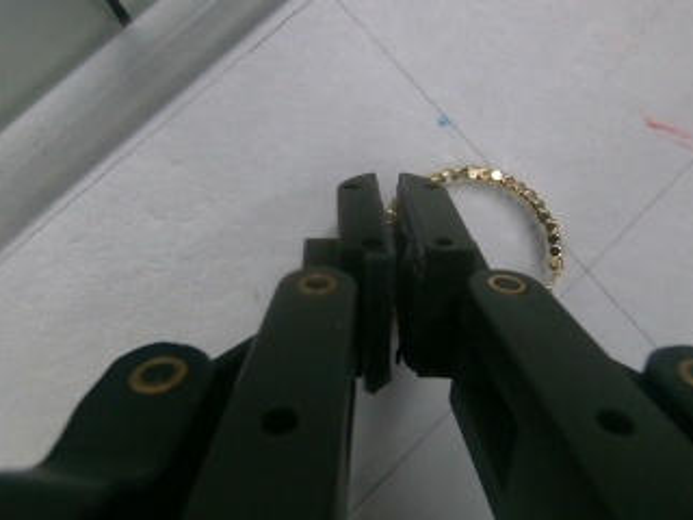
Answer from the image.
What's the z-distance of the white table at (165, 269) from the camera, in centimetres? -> around 10.5 cm
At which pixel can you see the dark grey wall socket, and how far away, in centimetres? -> The camera can't see the dark grey wall socket from here.
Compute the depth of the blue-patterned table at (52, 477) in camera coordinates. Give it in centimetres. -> I'd need a view that shows the blue-patterned table, and this one doesn't.
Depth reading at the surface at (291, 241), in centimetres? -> around 10.8 cm
